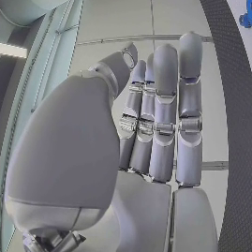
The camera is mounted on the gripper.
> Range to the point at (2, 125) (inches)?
Close to 47.1 inches.
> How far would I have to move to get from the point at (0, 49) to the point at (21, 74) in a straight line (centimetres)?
Estimated: 47.7 centimetres.
